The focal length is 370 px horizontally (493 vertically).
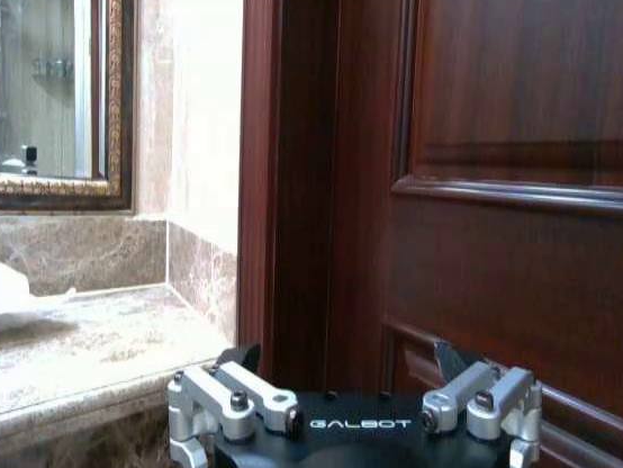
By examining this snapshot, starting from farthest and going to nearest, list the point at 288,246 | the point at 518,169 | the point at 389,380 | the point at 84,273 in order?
the point at 84,273, the point at 288,246, the point at 389,380, the point at 518,169

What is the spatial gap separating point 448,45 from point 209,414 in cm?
38.7

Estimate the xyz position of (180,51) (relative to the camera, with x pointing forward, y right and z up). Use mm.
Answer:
(827, -294, 308)

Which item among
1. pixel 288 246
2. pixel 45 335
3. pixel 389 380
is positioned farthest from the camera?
pixel 45 335

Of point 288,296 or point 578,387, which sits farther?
point 288,296

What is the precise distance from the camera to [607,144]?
0.286m

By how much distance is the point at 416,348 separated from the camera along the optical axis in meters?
0.444

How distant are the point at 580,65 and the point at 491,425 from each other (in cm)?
29.5

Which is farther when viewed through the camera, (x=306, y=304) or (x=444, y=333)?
(x=306, y=304)

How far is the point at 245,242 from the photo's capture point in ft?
1.777

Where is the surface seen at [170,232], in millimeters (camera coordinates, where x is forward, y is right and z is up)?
(844, -321, 4)

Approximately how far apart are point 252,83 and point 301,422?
45.2 cm

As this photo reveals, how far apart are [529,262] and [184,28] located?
0.757 metres

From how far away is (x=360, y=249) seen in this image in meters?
0.519

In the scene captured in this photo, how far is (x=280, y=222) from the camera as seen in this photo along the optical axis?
0.518 metres

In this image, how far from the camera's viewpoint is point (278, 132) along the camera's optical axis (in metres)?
0.502

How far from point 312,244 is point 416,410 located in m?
0.424

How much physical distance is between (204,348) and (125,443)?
0.457 feet

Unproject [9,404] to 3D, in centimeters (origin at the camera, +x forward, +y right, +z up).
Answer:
(43.8, -34.9, -14.8)

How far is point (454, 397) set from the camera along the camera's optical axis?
127 mm

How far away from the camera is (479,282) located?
1.238 ft

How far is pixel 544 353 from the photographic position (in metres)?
0.328
